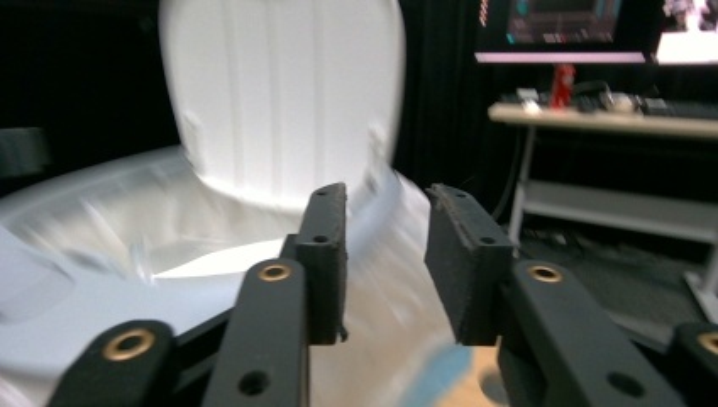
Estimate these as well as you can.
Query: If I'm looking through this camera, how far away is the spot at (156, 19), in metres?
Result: Roughly 1.15 m.
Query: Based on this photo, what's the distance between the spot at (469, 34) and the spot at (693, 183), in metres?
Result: Approximately 1.13 m.
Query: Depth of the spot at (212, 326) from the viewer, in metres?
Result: 0.07 m.
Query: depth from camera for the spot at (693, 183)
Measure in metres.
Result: 1.43 m or so.
